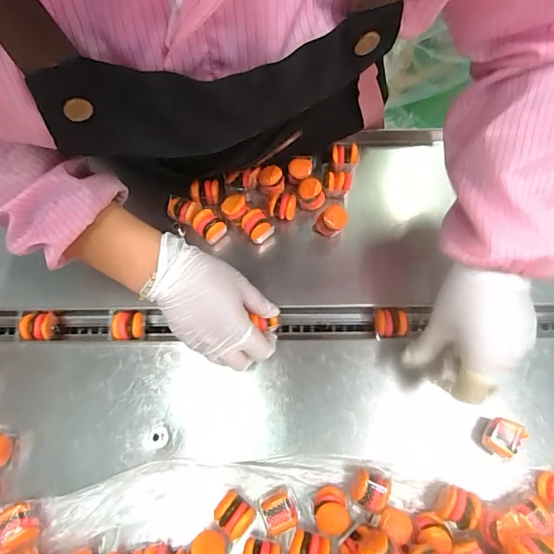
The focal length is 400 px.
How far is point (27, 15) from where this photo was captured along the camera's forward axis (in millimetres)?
183

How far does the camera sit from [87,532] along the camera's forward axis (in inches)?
14.27

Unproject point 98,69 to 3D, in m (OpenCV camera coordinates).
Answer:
(-0.095, -0.111, 0.213)

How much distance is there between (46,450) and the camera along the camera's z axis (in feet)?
1.307

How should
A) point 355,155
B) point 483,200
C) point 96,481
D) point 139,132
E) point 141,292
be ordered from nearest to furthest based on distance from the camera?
point 139,132
point 483,200
point 141,292
point 96,481
point 355,155

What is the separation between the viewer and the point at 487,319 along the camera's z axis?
316 millimetres

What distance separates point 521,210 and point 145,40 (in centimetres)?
27.2

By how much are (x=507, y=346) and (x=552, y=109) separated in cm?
18.2

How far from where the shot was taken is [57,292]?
1.453 ft

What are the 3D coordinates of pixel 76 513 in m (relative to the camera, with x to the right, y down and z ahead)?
(-0.187, 0.219, 0.370)

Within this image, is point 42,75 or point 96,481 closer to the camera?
point 42,75

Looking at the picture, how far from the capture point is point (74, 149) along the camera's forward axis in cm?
27.2

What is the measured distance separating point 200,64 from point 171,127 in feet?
0.179

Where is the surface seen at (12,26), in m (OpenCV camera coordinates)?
(-0.120, -0.114, 0.180)

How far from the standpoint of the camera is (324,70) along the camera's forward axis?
23.9 cm

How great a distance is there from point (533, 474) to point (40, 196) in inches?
19.29

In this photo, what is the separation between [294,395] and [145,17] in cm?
33.6

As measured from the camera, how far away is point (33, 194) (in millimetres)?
299

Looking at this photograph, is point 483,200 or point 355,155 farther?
point 355,155

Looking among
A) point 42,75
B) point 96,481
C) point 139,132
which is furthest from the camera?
point 96,481

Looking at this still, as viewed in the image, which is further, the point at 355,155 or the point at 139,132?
the point at 355,155

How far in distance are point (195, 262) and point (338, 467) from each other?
235 mm

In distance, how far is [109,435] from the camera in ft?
1.318
